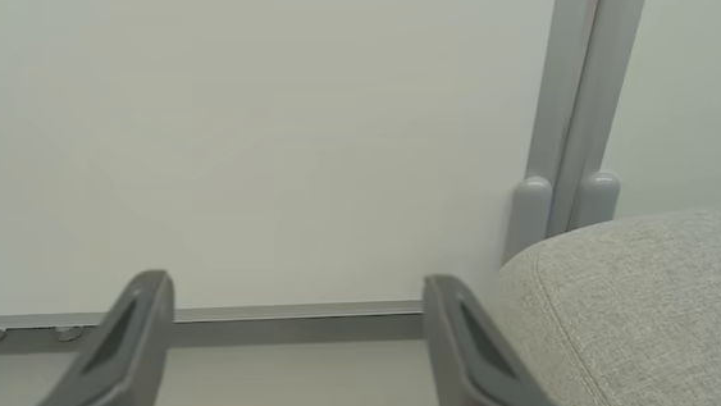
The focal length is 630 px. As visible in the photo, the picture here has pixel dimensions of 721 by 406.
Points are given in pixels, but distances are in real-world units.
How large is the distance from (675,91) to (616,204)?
12.1 centimetres

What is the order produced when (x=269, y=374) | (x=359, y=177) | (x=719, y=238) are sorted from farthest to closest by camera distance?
(x=269, y=374) > (x=359, y=177) > (x=719, y=238)

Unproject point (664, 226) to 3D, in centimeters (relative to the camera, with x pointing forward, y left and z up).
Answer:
(37.9, -17.1, -1.4)

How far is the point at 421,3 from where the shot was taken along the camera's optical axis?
548mm

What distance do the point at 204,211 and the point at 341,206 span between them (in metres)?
0.14

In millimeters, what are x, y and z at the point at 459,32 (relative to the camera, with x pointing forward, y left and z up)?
(565, -84, 146)

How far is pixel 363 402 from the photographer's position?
665 millimetres

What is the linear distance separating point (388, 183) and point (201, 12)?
24.0cm

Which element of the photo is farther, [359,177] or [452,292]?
[359,177]

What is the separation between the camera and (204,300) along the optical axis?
67.8 centimetres

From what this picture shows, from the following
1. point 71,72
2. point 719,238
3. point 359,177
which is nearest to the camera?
point 719,238

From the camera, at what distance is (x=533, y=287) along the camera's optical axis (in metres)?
0.37

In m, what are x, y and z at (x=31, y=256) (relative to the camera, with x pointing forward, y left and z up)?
(0.621, 0.347, -0.056)

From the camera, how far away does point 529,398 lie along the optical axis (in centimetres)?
8.4

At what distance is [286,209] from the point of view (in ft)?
2.07

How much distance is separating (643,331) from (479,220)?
14.23 inches

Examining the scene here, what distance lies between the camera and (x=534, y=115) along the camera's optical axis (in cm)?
61.5

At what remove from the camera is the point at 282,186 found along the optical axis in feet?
2.03

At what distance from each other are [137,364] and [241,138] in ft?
1.68

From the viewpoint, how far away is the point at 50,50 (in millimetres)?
521

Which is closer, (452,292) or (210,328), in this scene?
(452,292)

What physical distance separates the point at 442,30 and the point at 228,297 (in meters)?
0.35

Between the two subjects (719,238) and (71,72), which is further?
(71,72)
